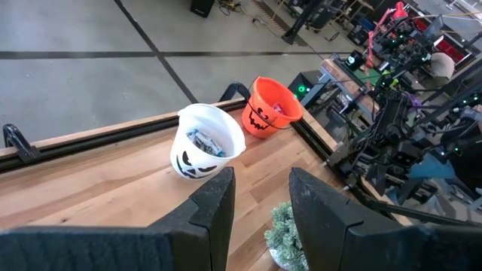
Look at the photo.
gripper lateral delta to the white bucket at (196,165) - 103 mm to the left
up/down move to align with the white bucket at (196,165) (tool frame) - 165 mm down
